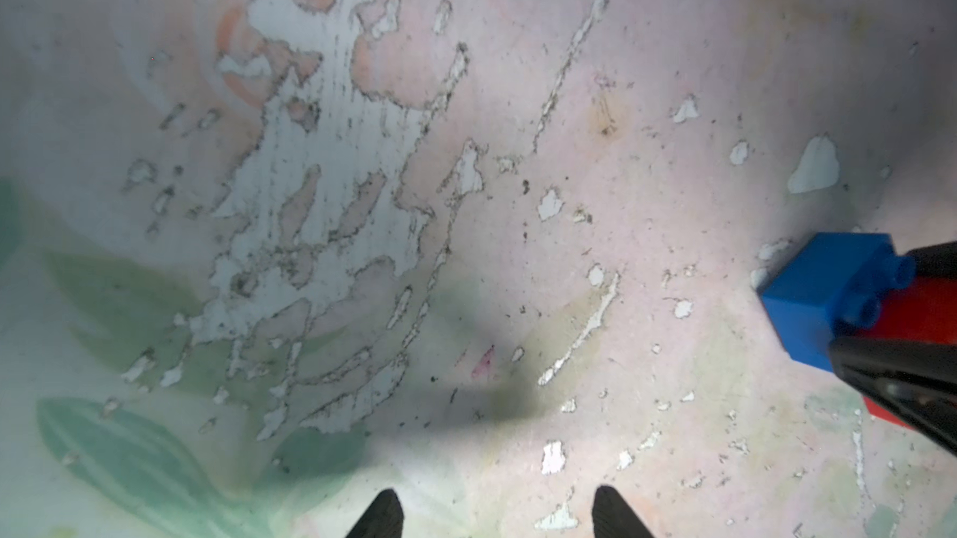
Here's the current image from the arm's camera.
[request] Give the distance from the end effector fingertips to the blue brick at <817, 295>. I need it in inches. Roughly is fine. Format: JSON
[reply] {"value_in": 4}
